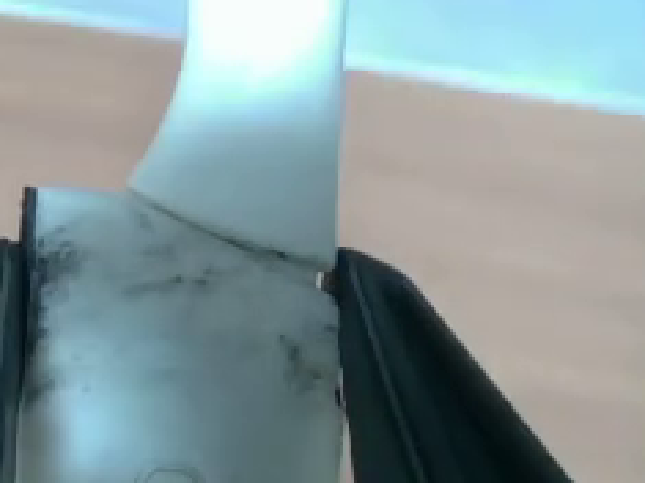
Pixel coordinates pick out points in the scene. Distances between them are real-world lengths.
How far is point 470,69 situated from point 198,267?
57.9 centimetres

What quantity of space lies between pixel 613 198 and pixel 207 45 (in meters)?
0.551

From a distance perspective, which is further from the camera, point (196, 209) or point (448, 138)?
point (448, 138)

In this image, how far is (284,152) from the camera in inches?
5.15

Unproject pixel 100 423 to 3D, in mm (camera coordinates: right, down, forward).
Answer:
(-29, 24, 116)

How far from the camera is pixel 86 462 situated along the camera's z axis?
0.115m

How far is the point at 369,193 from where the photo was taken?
0.619 m

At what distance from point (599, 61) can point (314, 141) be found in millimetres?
568

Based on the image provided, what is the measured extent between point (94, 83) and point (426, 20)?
0.235 meters

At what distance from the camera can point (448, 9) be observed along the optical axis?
2.123ft

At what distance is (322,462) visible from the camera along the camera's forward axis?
0.126 meters

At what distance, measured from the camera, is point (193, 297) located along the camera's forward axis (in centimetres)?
12.3

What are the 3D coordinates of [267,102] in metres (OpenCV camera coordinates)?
(-0.008, -0.020, 0.131)

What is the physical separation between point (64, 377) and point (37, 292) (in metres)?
0.012

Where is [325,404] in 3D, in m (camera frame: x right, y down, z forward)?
(0.000, 0.023, 0.127)

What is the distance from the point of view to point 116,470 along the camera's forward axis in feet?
0.380

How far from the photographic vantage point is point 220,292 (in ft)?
0.409

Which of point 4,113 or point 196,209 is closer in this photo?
point 196,209

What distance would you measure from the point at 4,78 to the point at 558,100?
0.399 metres

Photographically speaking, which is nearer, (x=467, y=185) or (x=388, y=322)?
(x=388, y=322)

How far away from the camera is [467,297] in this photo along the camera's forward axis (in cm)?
57.4
